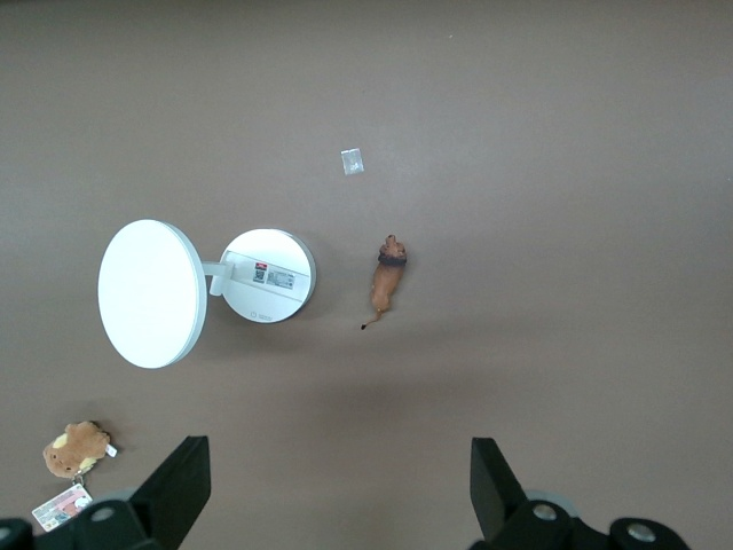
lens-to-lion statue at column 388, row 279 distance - 52.1 cm
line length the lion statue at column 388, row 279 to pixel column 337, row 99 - 23.9 cm
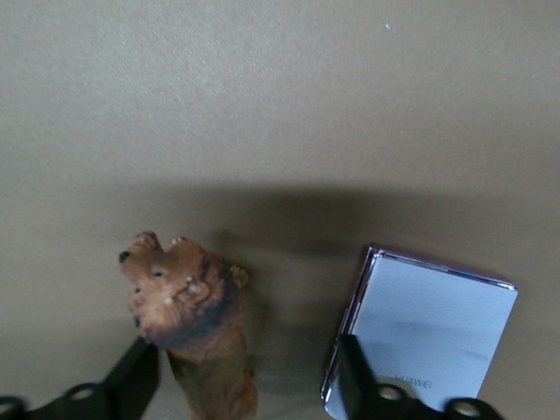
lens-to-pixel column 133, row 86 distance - 16.7 cm
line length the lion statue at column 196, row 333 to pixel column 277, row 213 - 7.6 cm
